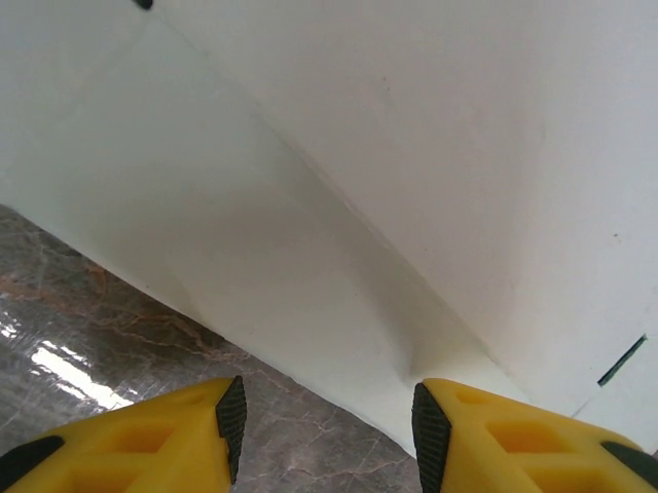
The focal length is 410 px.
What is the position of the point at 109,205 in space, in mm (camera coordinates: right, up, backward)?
(-45, 9, -84)

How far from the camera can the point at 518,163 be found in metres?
0.117

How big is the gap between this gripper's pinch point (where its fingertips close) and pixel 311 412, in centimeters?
3.2

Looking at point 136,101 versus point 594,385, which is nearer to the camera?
point 136,101

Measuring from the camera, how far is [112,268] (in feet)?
0.288

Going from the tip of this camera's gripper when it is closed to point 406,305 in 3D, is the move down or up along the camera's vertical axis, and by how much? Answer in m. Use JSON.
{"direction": "up", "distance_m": 0.017}

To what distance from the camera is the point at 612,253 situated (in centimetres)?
14.4

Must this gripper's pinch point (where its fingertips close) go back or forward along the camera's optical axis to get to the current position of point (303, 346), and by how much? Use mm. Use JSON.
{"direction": "forward", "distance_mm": 19}

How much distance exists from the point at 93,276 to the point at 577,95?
137 millimetres

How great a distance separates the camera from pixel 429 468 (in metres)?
0.082

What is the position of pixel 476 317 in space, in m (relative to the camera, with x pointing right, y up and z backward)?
(0.050, -0.023, -0.131)

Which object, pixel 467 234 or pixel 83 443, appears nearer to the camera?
pixel 83 443

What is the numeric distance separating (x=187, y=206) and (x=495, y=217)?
8.7 cm

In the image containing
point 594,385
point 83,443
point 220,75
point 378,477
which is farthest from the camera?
point 594,385

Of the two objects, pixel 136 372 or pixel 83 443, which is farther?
pixel 136 372

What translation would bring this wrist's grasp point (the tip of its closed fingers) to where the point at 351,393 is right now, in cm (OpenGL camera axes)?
(0.7, -1.0, -3.1)

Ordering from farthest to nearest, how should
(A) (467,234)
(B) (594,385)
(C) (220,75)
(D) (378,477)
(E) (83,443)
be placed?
(B) (594,385) > (D) (378,477) > (A) (467,234) > (C) (220,75) > (E) (83,443)

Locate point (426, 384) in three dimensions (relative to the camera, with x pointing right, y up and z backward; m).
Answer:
(0.022, -0.029, -0.085)

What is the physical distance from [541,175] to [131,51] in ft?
0.369

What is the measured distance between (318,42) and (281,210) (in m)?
0.038

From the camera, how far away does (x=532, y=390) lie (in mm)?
154

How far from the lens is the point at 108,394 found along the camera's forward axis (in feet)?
0.318

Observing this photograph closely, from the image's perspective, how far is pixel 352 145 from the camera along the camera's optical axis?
3.85 inches

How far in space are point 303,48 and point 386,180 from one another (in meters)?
0.037

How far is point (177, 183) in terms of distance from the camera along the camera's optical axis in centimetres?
8.7

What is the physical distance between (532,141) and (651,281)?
91 mm

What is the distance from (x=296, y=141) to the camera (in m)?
0.093
